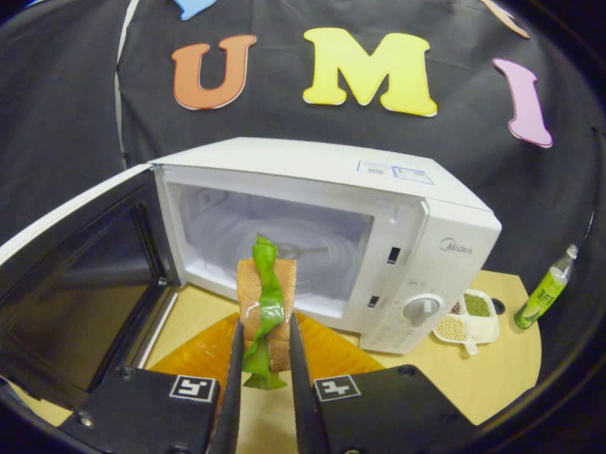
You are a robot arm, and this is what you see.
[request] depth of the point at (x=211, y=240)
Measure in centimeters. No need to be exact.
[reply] 42
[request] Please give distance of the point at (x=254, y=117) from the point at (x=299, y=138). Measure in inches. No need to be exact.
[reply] 5
